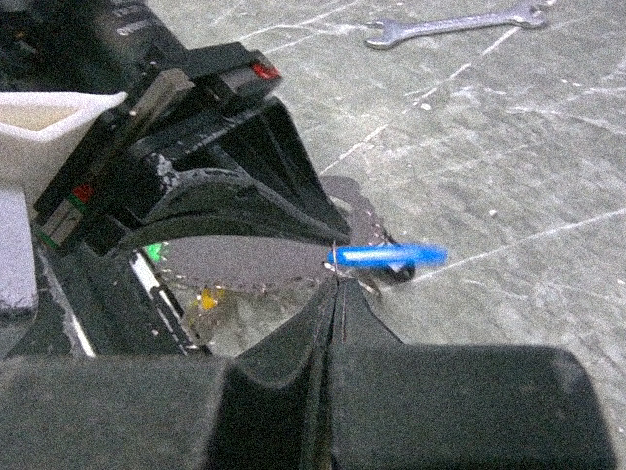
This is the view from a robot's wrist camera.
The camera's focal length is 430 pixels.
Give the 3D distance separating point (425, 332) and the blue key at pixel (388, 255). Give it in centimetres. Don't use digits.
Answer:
Fourteen centimetres.
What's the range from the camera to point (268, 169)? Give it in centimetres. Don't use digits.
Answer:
Twenty centimetres.
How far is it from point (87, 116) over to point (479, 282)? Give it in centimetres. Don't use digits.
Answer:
Twenty-six centimetres.
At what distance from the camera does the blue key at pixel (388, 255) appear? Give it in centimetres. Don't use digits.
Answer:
Seventeen centimetres.
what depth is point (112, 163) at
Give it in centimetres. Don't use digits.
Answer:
Fourteen centimetres.
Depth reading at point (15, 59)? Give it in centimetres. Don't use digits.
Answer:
Fifteen centimetres.
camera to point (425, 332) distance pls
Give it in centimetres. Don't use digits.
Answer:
Twenty-eight centimetres.
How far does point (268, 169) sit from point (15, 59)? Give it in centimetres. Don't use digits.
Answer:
Ten centimetres.
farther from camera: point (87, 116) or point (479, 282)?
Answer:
Point (479, 282).
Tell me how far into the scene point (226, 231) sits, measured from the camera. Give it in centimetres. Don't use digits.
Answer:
Nineteen centimetres.
